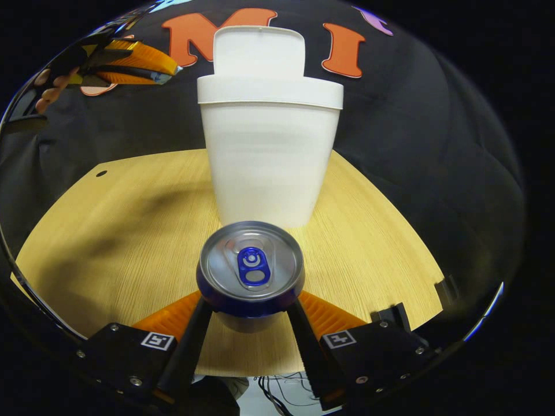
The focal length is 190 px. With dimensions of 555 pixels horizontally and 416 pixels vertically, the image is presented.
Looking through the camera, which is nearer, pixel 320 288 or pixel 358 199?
pixel 320 288

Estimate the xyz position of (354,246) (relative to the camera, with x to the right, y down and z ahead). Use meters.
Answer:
(0.182, 0.098, 0.399)

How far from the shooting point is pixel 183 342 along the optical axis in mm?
58

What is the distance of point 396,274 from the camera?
329 mm

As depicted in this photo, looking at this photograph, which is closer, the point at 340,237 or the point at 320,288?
the point at 320,288

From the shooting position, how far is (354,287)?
0.30 metres

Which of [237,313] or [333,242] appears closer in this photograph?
[237,313]

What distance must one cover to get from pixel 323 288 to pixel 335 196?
353 millimetres

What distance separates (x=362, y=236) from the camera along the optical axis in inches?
16.85

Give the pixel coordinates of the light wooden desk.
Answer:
(117, 231)

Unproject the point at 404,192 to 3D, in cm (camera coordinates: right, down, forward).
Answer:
(89.6, -12.5, 106.6)

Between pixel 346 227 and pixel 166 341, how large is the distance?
458 millimetres

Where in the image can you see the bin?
[267,162]

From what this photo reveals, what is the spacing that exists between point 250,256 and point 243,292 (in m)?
0.02

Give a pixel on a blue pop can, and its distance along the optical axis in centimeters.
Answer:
(250, 271), 8.5 centimeters

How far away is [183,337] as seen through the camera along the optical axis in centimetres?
6.2

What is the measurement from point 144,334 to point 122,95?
1.20 meters

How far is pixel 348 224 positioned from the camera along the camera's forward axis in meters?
0.46

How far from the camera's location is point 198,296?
0.11 meters

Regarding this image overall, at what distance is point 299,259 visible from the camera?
93mm
